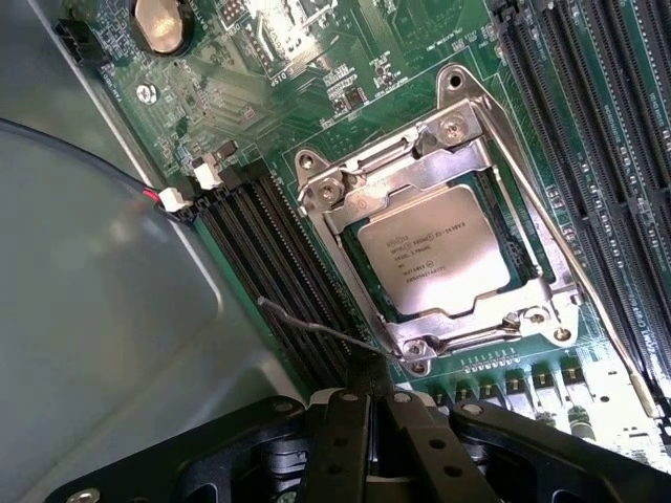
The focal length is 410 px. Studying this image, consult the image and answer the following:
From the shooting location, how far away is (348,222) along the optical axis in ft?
0.486

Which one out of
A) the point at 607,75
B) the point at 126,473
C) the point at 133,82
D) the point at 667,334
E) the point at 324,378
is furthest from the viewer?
the point at 324,378

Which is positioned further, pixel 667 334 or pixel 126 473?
pixel 667 334

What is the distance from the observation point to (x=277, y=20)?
13.5 cm

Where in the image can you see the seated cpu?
[446,257]

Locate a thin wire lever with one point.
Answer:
(297, 322)

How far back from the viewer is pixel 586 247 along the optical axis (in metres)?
0.130

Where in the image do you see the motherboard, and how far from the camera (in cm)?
(263, 94), 14.7 cm

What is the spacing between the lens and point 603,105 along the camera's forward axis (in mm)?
114

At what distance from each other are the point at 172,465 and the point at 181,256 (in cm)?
10.8

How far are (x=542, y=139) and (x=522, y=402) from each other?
9.9cm

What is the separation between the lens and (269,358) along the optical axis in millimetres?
199

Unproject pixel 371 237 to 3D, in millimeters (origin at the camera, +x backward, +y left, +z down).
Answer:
(-148, -13, -7)

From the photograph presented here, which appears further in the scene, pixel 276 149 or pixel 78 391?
pixel 276 149

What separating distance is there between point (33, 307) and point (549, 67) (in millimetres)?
164

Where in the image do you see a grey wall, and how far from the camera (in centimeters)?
(95, 315), 13.5 centimeters

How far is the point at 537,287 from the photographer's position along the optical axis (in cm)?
13.7

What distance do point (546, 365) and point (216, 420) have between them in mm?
122

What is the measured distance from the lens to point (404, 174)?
0.135 metres

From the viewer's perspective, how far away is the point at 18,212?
0.414ft

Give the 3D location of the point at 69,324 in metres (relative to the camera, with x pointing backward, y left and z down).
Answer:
(-0.128, 0.083, 0.021)
